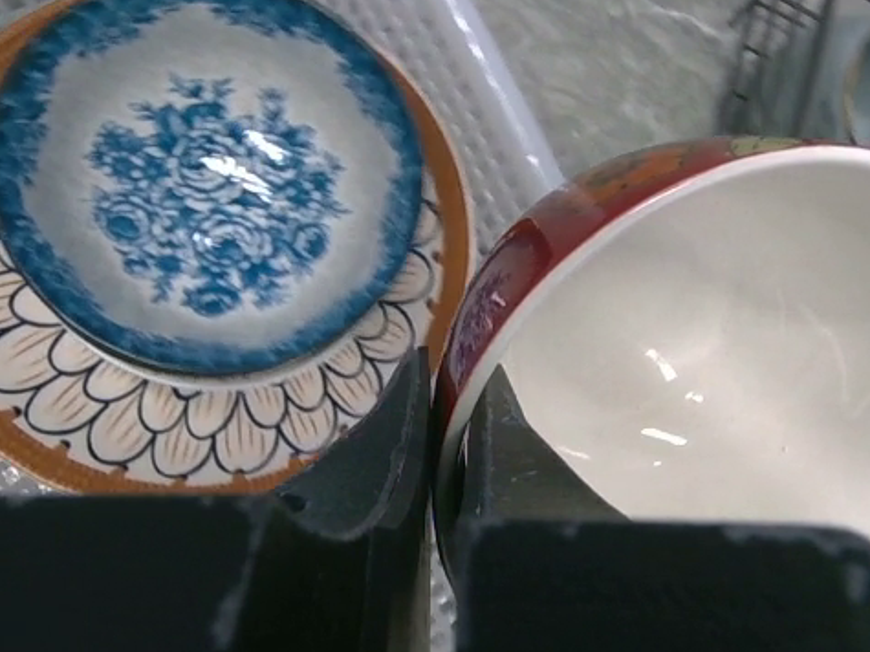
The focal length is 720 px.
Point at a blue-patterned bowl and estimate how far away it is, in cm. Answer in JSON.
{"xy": [204, 151], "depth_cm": 24.2}
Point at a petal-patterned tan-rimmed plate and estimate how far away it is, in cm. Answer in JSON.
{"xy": [74, 416], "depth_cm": 26.5}
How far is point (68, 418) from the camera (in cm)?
26.3
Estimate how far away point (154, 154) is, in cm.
23.6
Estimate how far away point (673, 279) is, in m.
0.175
